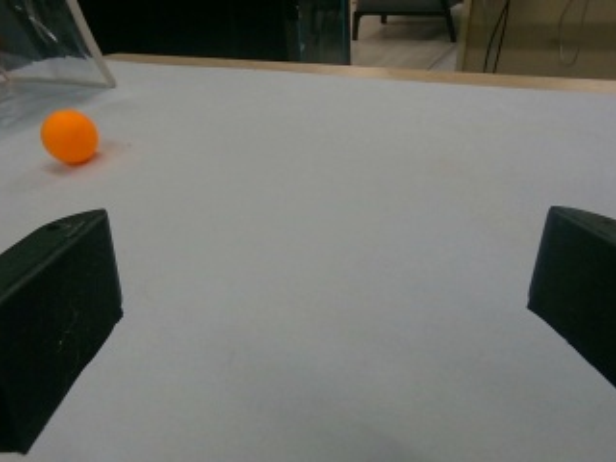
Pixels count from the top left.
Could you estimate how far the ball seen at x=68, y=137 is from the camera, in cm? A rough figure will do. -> Roughly 31 centimetres from the viewpoint.
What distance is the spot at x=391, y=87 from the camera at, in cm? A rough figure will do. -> 39 centimetres or so.
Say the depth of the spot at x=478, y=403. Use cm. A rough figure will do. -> That's 14 centimetres.
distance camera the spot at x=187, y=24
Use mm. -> It's roughly 1217 millimetres from the lens.
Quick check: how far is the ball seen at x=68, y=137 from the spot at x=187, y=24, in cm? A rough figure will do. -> roughly 108 centimetres
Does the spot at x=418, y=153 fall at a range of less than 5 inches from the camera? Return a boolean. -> False
